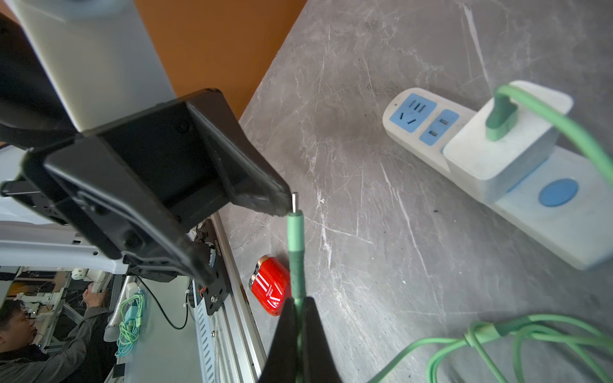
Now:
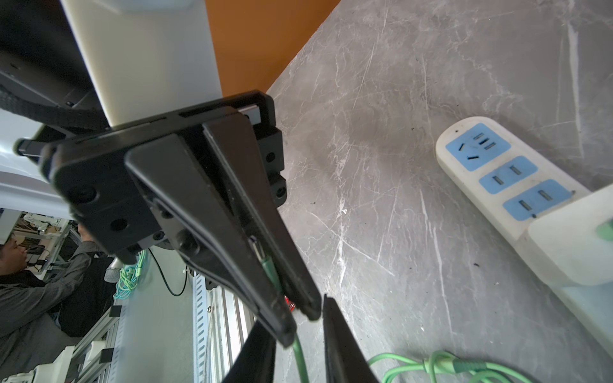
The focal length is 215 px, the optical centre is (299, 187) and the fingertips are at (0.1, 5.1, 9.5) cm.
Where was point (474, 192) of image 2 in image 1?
[417, 149]
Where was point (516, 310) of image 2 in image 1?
[473, 238]
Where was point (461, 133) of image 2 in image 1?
[399, 105]
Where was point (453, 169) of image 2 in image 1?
[399, 135]
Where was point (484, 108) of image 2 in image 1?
[417, 83]
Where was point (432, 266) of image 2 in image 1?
[402, 224]
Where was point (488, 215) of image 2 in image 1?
[433, 165]
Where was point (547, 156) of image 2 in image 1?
[466, 105]
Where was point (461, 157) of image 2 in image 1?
[403, 124]
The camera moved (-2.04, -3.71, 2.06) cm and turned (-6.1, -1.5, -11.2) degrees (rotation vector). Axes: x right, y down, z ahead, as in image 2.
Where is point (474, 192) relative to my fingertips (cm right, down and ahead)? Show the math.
In image 1: (417, 149)
Lens distortion: small
Without the rotation = (417, 149) rotated by (6.1, 1.5, 11.2) degrees = (434, 150)
Disparity in y = 150 - 192 = -42 px
Pixels from centre = 150 - 187 = -37 px
Depth = (focal length × move down - pixels from centre × move ahead) / disparity = (215 × (-3.71) - (-37) × 2.06) / (-42) = (-797.65 - (-76.22)) / (-42) = -721.43 / (-42) = 17.2 cm
Right of the camera = (x - centre x) × depth / focal length = (474 - 299) × 17.2 / 215 = 14.0 cm
Down from the camera = (y - centre y) × depth / focal length = (192 - 187) × 17.2 / 215 = 0.4 cm
Offset = (right, down, depth) - fingertips = (14.0, 0.4, 17.2) - (0.1, 5.1, 9.5) = (13.9, -4.7, 7.7) cm
Between the fingers? no
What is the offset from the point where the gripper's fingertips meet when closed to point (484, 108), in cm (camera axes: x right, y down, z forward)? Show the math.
In image 1: (417, 83)
Lens distortion: small, but non-square pixels can throw off triangulation
Depth ≈ 22.2 cm
Right of the camera ≈ 19.2 cm
Down from the camera ≈ -7.6 cm
Offset = (right, down, depth) - fingertips = (19.2, -7.6, 22.2) - (0.1, 5.1, 9.5) = (19.1, -12.7, 12.7) cm
Between the fingers? no
